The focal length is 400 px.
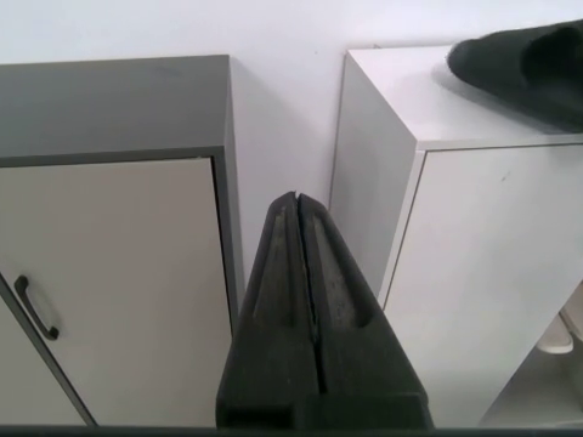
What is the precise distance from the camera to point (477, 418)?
722 millimetres

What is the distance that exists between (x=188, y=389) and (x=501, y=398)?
0.599 m

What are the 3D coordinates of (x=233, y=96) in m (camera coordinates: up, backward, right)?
(0.170, -0.558, -0.082)

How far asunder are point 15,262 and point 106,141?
160 mm

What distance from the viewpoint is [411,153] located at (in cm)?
34.2

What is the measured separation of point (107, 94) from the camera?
402mm

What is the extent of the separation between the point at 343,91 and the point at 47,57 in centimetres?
38.5

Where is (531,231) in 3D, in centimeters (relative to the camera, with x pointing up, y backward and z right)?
(-1.2, -40.8, 23.2)

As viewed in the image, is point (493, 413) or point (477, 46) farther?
point (493, 413)

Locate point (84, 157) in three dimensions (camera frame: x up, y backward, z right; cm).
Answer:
(4.8, -30.5, -16.3)

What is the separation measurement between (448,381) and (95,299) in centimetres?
50.6

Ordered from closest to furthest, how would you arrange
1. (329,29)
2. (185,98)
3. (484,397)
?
1. (185,98)
2. (329,29)
3. (484,397)

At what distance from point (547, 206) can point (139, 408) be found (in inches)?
22.54

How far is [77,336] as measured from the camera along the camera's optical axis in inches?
17.56

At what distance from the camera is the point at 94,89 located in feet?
1.363

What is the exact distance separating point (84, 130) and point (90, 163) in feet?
0.153

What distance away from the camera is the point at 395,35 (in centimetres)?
53.5

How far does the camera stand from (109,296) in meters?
0.405

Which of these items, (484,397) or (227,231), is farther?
(484,397)

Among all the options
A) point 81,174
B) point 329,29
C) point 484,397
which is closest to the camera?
point 81,174

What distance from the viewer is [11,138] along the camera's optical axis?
1.064 ft

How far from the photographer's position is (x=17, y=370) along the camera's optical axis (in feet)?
1.585

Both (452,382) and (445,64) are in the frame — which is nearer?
(445,64)
